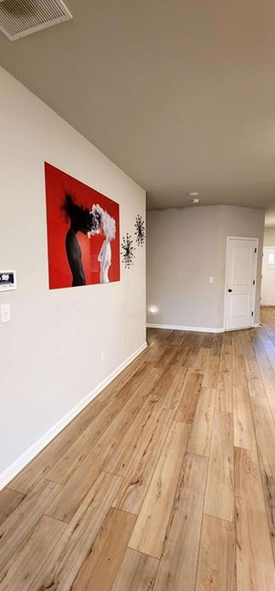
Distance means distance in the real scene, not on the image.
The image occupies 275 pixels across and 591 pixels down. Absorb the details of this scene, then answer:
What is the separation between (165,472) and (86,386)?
113cm

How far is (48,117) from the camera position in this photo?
193 centimetres

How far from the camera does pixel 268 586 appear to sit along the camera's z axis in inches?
45.7

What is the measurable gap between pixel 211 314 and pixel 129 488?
13.8ft

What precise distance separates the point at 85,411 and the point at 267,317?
604 cm

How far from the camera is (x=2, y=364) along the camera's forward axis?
1607mm

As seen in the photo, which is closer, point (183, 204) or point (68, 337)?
point (68, 337)

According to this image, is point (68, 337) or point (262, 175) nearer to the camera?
point (68, 337)

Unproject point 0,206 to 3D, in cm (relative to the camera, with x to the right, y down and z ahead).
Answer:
(-82, -53, 155)

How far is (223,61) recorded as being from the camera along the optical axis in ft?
5.05

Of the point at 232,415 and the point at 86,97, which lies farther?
the point at 232,415

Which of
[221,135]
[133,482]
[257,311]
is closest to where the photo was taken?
[133,482]

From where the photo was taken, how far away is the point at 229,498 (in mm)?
1587

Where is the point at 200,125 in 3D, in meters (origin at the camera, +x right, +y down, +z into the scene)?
(0.53, -1.45, 2.25)

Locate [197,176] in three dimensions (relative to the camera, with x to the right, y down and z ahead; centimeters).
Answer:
(80, -160, 353)

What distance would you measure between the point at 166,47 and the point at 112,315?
236 centimetres

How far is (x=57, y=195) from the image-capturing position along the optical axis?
2.04m

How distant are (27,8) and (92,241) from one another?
1.58m

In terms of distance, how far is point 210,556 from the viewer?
1264mm

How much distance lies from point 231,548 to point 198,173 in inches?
140

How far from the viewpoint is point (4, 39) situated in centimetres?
136

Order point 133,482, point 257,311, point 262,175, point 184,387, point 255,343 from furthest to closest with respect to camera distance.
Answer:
point 257,311 > point 255,343 > point 262,175 > point 184,387 > point 133,482

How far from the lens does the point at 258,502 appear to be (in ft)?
5.15
